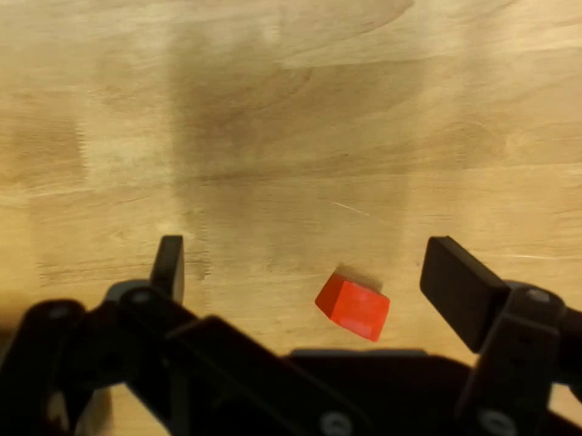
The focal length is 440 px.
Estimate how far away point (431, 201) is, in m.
0.326
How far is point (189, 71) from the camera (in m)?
0.296
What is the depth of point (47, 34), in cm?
28.9
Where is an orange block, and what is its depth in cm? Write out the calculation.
Position in the image: (354, 306)
Opposite edges: (321, 290), (384, 322)
Span in pixels = √((384 − 321)² + (322 − 290)²) = 71 px
True span ≈ 5.1 cm
Distance from the camera = focal length × true span ÷ span in pixels = 440 × 5.1 ÷ 71 = 31.6 cm
